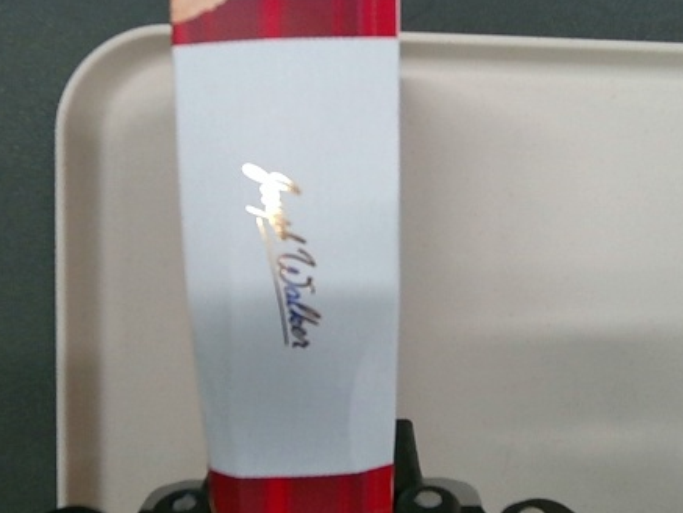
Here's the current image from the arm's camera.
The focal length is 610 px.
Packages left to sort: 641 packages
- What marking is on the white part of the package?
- It has a shiny gold signature in flowing handwriting, with a line under it.
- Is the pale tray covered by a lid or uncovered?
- Uncovered, with no lid
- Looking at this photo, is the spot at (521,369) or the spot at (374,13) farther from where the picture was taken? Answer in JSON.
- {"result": "spot at (521,369)"}
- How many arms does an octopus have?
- Eight arms
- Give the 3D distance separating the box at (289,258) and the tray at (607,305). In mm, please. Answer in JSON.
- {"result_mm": 151}
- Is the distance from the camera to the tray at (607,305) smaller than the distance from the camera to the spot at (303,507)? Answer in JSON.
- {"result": false}
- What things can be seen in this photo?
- A red and white package, a pale tray, a dark surface and parts of a black gripper.
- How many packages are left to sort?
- 641 packages
